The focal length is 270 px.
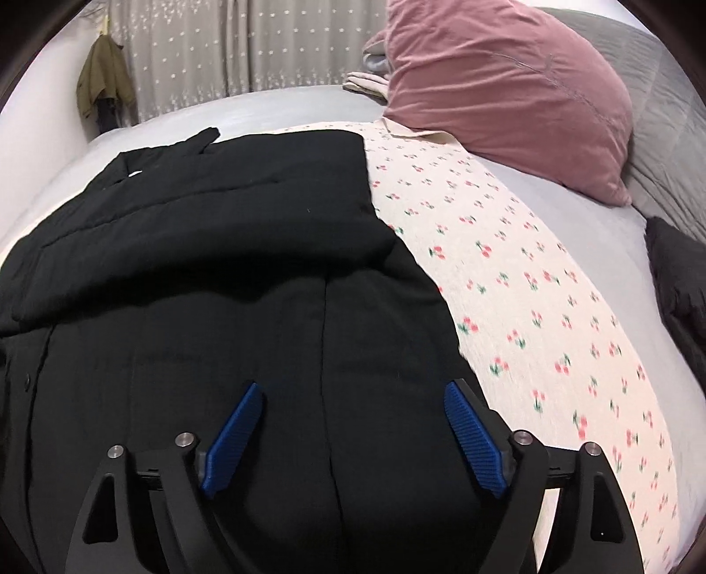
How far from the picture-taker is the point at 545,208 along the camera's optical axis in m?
0.275

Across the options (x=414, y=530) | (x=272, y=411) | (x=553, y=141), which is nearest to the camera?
(x=414, y=530)

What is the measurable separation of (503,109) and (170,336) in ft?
1.631

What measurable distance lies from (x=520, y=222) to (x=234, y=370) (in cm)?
27.1

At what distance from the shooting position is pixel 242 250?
124 mm

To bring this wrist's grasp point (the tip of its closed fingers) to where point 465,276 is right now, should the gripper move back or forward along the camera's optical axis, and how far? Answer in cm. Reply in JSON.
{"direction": "forward", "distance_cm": 4.5}

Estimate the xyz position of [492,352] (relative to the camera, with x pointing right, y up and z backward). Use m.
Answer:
(0.077, -0.024, -0.139)

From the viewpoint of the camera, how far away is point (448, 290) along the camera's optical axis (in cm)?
16.5

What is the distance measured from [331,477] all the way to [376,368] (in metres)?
0.047

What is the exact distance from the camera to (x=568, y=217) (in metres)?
0.272

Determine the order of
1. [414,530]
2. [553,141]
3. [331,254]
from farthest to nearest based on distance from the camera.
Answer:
[553,141], [331,254], [414,530]

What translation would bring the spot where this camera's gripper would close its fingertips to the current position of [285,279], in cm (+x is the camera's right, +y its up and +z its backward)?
(-3.6, 5.2, -0.5)

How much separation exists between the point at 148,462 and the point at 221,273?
105mm

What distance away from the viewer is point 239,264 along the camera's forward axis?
13.0 cm

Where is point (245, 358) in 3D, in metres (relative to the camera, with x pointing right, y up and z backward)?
(-0.047, -0.021, -0.110)

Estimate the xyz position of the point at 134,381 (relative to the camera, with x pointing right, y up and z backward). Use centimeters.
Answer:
(-10.3, -3.4, -9.3)

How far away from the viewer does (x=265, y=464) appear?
0.269ft

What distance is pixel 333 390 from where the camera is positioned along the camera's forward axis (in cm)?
10.3

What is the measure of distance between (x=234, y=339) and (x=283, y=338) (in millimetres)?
24

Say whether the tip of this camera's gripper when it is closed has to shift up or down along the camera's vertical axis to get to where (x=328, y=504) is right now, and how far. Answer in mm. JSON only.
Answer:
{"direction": "down", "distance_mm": 31}

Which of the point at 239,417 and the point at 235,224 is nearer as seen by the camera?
the point at 239,417

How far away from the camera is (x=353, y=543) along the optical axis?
68 mm

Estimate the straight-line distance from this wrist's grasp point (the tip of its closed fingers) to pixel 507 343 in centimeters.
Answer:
9.1

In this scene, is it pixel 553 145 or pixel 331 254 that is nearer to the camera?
pixel 331 254

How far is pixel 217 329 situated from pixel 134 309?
6.0cm

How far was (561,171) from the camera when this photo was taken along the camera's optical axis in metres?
0.334

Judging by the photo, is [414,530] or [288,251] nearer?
[414,530]
